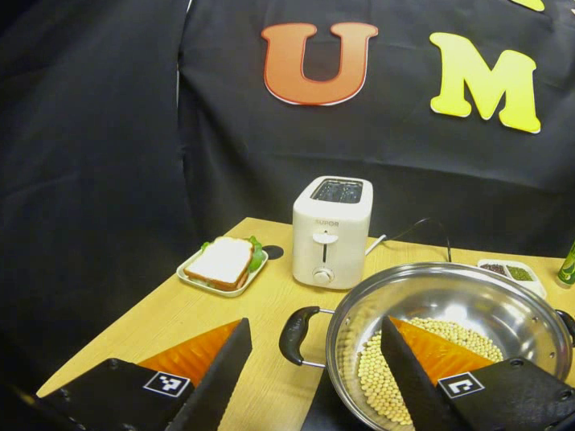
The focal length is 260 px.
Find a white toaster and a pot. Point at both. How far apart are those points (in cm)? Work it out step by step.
White toaster: pixel (334, 201), depth ≈ 39.5 cm
Pot: pixel (452, 292), depth ≈ 28.7 cm
Offset across the image ≈ 20.1 cm
Depth offset = 39.5 − 28.7 = 10.8 cm
Total distance = √(offset across the image² + depth offset²) = √(20.1² + 10.8²) = 22.8 cm
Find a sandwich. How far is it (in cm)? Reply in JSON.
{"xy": [219, 268], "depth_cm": 37.7}
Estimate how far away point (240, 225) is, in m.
0.63
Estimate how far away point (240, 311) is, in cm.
34.0
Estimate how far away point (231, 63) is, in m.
0.56
